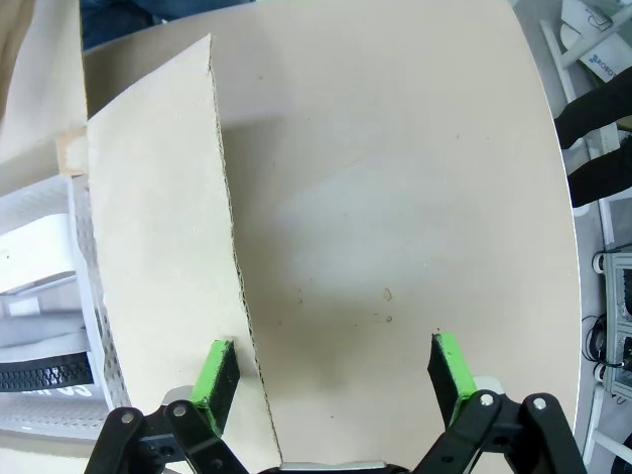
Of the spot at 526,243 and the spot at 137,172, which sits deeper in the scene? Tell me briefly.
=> The spot at 526,243 sits farther back.
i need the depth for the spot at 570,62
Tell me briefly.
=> Approximately 106.0 centimeters.
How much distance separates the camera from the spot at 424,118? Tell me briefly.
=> The spot at 424,118 sits about 32.0 centimeters away.
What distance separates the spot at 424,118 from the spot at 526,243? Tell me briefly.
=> Roughly 15.7 centimeters in a straight line.
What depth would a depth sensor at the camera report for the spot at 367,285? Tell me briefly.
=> 31.4 centimeters.
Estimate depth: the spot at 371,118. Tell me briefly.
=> I'd say 31.9 centimeters.
